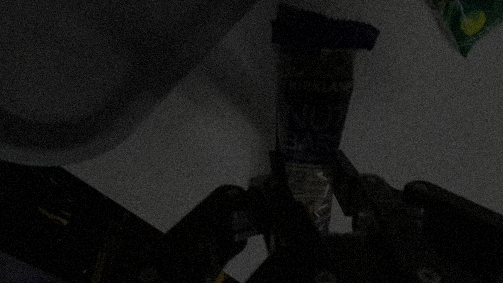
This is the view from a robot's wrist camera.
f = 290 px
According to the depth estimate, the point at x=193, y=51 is 6.0 inches from the camera.
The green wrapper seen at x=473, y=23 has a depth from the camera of 6.9 inches.
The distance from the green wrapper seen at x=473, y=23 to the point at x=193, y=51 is 6.7 inches.
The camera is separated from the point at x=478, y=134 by 9.6 inches.
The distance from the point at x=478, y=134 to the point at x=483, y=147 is 0.7 inches.
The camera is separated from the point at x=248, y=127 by 7.8 inches.
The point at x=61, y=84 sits 6.3 inches from the camera.
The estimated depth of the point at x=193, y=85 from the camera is 7.0 inches.
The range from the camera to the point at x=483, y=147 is 9.9 inches.
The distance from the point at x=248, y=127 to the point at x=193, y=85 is 1.8 inches.
